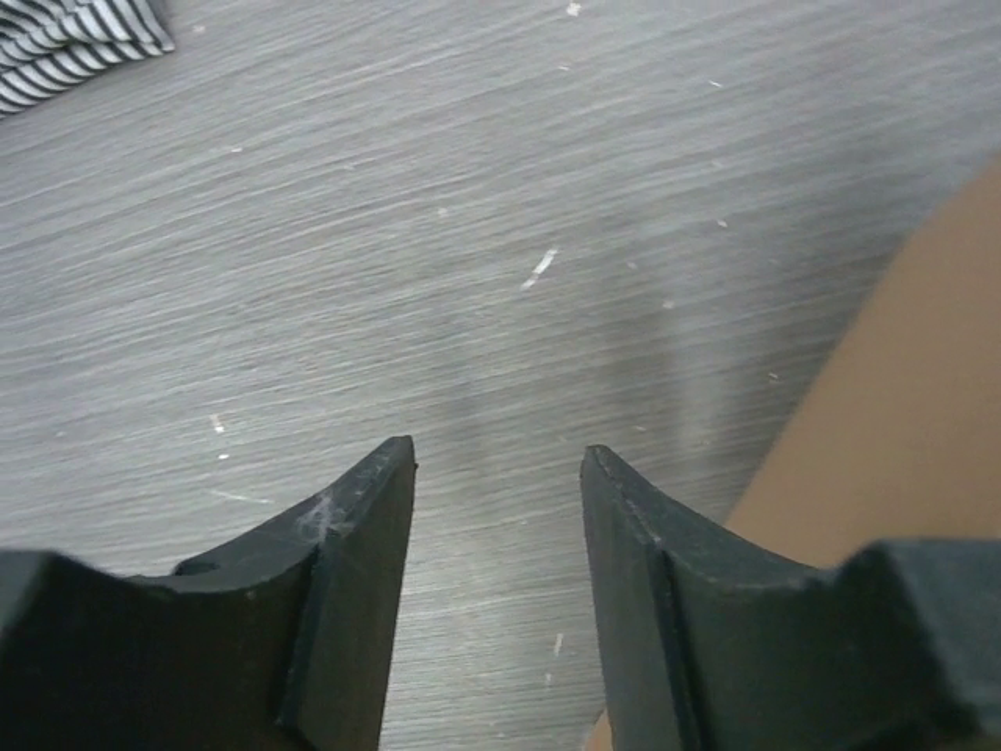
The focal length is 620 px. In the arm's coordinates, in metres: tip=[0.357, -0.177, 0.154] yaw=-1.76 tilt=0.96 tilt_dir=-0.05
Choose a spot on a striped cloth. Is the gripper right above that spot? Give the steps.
Striped cloth: at (57, 43)
Going straight down, the gripper lands at: (553, 432)
Error right in the image ≈ -0.258 m
Error up in the image ≈ 0.201 m
Image right, in the arm's axes = (cos(yaw), sin(yaw)) = (cos(-1.76), sin(-1.76)) = (-0.188, -0.982)
Image up, in the arm's axes = (-sin(yaw), cos(yaw)) = (0.982, -0.188)
Move = error right * image right + error up * image up = -0.258 * (-0.188, -0.982) + 0.201 * (0.982, -0.188) = (0.246, 0.216) m
Goal = tip + move = (0.357, -0.177) + (0.246, 0.216) = (0.603, 0.039) m
Length of the move = sqrt(0.246^2 + 0.216^2) = 0.327 m
Lined up (within 0.02 m)? 0.327 >= 0.02, so no
